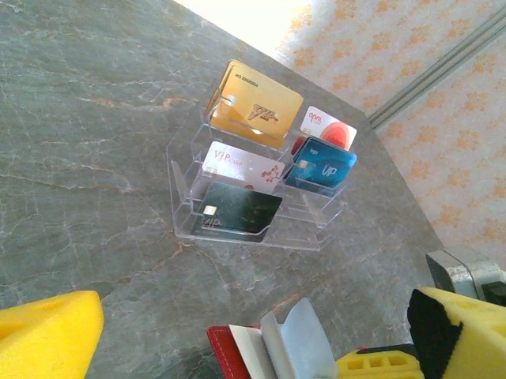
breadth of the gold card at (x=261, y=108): 57 millimeters.
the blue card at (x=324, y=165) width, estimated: 59 millimeters.
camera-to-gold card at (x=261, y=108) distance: 290 millimeters.
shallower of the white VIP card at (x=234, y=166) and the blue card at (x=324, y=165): The white VIP card.
